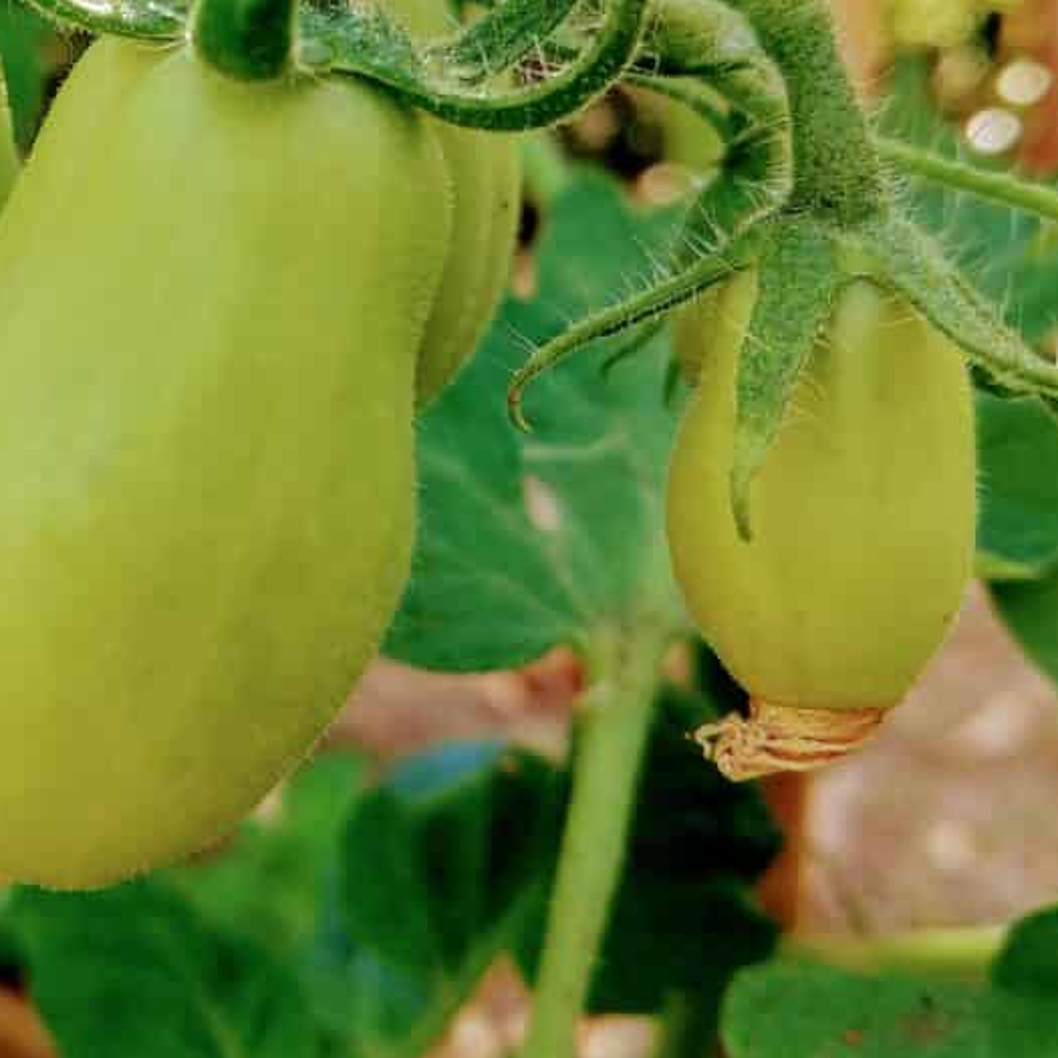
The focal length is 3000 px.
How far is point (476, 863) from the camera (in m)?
0.390
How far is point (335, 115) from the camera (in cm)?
22.2
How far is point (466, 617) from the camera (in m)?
0.344
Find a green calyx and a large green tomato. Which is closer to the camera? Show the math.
Green calyx: pixel (807, 307), depth ≈ 23.8 cm
Large green tomato: pixel (152, 468), depth ≈ 21.4 cm
Comparison: 21.4 < 23.8
Closer to the camera: large green tomato
